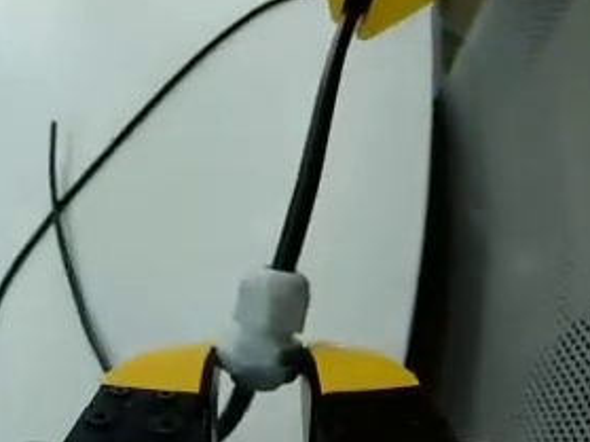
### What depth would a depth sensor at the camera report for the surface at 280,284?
approximately 11.5cm

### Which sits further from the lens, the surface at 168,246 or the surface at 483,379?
the surface at 168,246

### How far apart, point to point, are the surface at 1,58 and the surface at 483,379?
approximately 66.4cm

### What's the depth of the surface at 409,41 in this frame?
approximately 30.8cm

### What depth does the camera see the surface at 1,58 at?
approximately 50.2cm

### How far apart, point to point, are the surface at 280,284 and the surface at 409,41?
approximately 26.0cm

